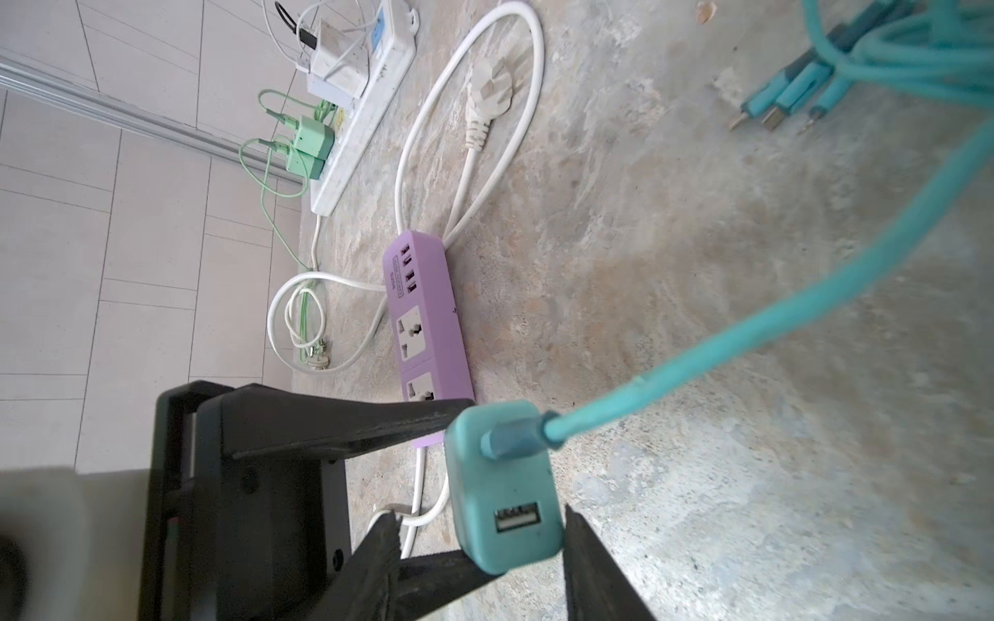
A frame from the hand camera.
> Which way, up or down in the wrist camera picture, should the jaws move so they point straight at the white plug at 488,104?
Up.
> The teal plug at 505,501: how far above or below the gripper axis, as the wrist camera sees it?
10 mm up.
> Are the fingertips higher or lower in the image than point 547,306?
Lower.
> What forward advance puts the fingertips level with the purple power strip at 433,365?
156 mm.
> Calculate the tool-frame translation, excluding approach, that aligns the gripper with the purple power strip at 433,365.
31 mm to the left; 46 mm down.
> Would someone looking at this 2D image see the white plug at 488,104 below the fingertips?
No.
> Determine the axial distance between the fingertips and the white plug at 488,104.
236 mm.
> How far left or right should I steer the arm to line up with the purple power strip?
31 mm to the left.
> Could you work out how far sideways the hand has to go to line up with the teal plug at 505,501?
8 mm to the right.
